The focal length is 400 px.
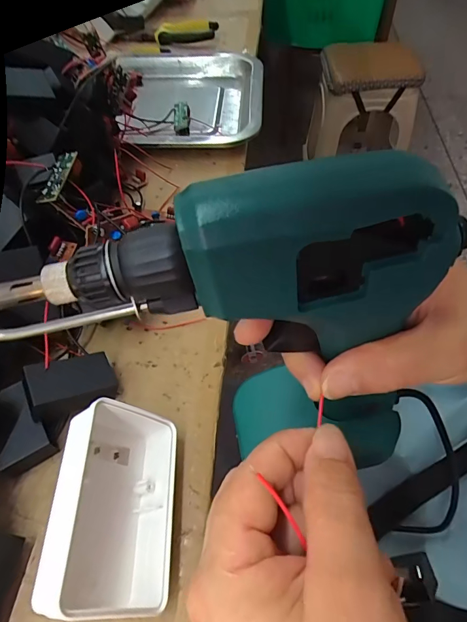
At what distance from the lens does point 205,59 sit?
511mm

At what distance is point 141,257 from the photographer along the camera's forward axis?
4.62 inches

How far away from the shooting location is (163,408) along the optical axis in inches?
9.92

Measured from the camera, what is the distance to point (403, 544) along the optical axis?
35.9cm

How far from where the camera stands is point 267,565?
0.124 m

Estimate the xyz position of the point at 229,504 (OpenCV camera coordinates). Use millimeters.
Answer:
(-1, 68, 138)

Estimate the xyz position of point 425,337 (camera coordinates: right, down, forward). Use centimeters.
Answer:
(7.6, 1.1, 15.7)

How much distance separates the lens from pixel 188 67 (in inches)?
20.52

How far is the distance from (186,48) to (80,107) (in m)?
0.346

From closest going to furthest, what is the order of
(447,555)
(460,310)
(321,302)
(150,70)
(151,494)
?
1. (321,302)
2. (460,310)
3. (151,494)
4. (447,555)
5. (150,70)

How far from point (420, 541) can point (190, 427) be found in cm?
25.5

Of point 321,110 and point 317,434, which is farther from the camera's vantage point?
point 321,110

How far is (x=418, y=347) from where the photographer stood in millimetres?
156

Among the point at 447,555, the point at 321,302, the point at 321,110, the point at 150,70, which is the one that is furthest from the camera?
the point at 321,110

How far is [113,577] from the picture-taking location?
190mm

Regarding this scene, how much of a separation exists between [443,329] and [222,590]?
0.124 meters

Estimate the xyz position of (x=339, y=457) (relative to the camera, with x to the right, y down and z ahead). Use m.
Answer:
(0.040, 0.055, 0.149)

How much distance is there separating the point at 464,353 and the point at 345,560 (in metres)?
0.093

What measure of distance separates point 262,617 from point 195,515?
0.358ft

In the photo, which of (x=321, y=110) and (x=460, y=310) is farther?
(x=321, y=110)

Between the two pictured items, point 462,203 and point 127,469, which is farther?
point 462,203

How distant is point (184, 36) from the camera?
580 mm

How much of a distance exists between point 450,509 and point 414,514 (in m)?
0.041
